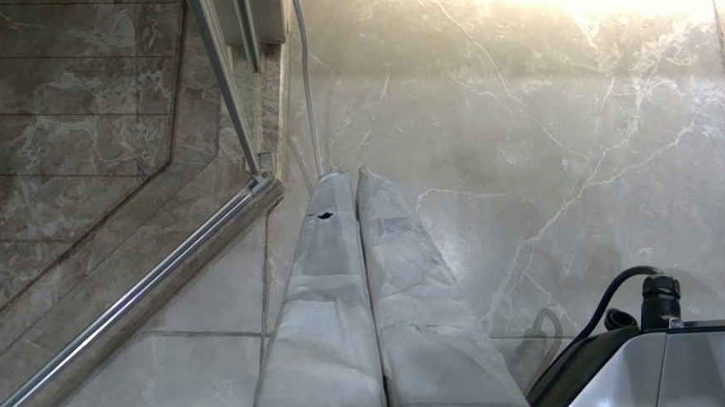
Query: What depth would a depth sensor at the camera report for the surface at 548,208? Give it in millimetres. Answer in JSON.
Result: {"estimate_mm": 564}
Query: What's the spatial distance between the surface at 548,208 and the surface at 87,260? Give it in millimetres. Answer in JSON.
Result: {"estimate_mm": 455}
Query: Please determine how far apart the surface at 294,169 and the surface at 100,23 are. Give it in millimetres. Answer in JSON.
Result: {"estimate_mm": 264}
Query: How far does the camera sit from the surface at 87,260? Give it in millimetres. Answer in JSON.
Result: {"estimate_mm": 491}
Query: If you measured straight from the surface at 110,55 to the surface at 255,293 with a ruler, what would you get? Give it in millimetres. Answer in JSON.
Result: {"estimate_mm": 296}
